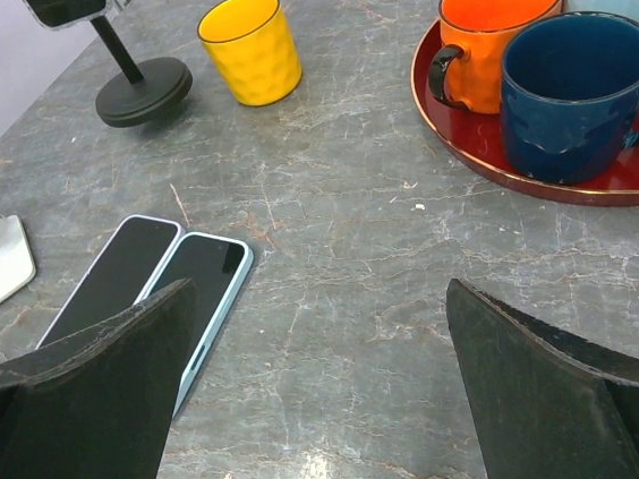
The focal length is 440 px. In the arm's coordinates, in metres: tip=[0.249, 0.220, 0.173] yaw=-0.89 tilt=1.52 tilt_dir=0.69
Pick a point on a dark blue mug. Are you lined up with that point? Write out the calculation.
Dark blue mug: pixel (579, 69)
Spot straight below the gripper: (397, 413)
Offset right in the image ≈ 0.165 m
Offset up in the image ≈ 0.209 m
Image right, in the arm's axes = (cos(yaw), sin(yaw)) = (cos(-0.89), sin(-0.89)) = (0.629, -0.777)
Image up, in the arm's axes = (-sin(yaw), cos(yaw)) = (0.777, 0.629)
Move = offset right * image right + offset up * image up = 0.165 * (0.629, -0.777) + 0.209 * (0.777, 0.629) = (0.266, 0.003) m
Goal = tip + move = (0.249, 0.220) + (0.266, 0.003) = (0.515, 0.223) m
Length of the move = sqrt(0.266^2 + 0.003^2) = 0.266 m
Lined up (within 0.02 m)? 0.266 >= 0.02, so no
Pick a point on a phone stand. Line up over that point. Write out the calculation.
Phone stand: pixel (0, 264)
Spot straight below the gripper: (397, 413)
Offset right in the image ≈ -0.382 m
Offset up in the image ≈ 0.170 m
Image right, in the arm's axes = (cos(yaw), sin(yaw)) = (cos(-0.89), sin(-0.89)) = (0.629, -0.777)
Image up, in the arm's axes = (-sin(yaw), cos(yaw)) = (0.777, 0.629)
Move = offset right * image right + offset up * image up = -0.382 * (0.629, -0.777) + 0.170 * (0.777, 0.629) = (-0.108, 0.404) m
Goal = tip + move = (0.249, 0.220) + (-0.108, 0.404) = (0.141, 0.624) m
Length of the move = sqrt((-0.108)^2 + 0.404^2) = 0.418 m
Lined up to begin with (within 0.02 m)? 0.418 >= 0.02, so no
